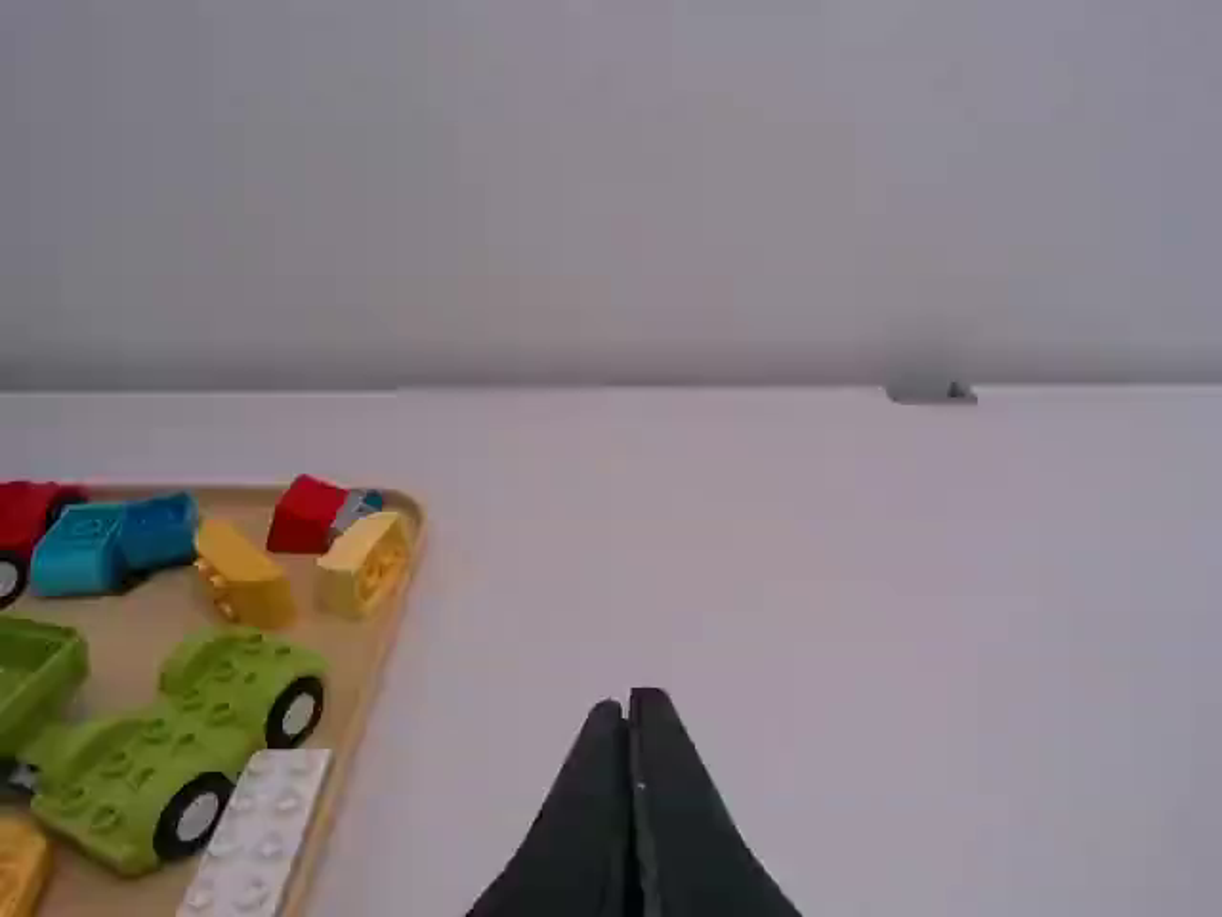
the pale yellow block - width: 4 centimetres
approx. length of the pale yellow block: 6 centimetres
lens-to-white studded plate distance: 26 centimetres
